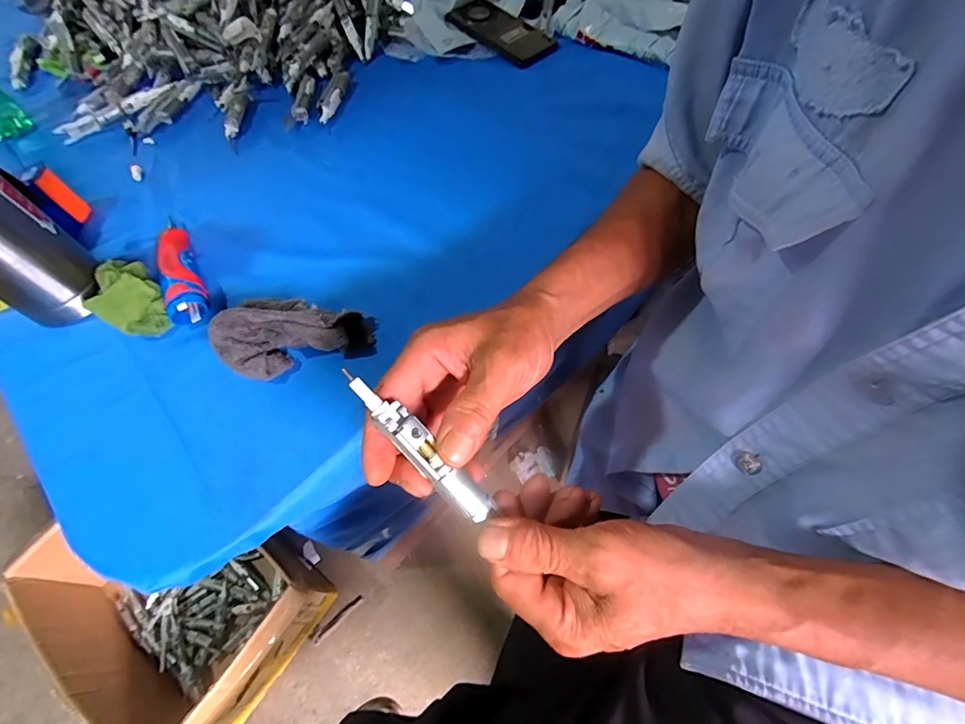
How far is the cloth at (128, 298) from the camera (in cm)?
41.7
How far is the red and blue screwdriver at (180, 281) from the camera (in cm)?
44.2
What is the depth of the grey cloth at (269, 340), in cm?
37.4
